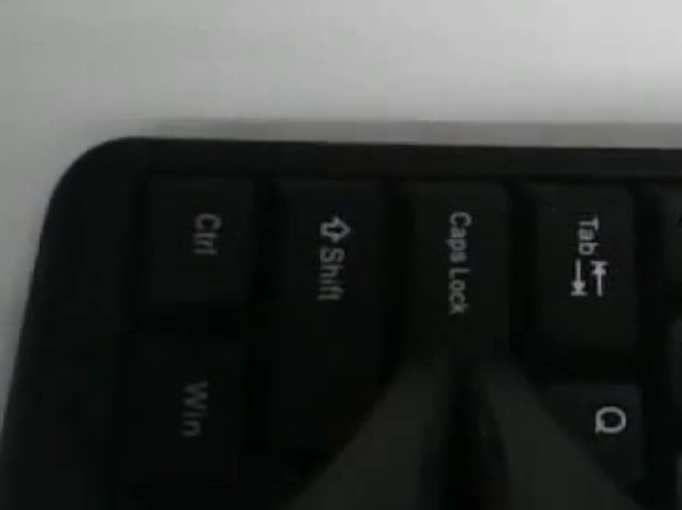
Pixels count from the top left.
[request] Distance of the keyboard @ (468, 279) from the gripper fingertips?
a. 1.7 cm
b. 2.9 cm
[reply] b
